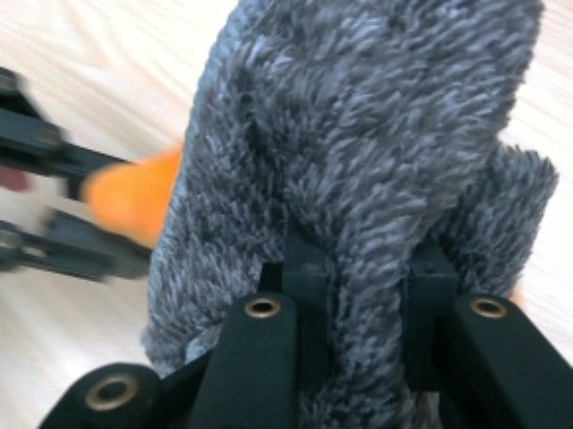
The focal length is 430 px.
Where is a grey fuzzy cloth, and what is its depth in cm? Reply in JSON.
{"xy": [371, 124], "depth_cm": 7.7}
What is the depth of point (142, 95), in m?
0.26
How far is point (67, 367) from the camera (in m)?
0.20
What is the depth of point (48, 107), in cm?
25.5
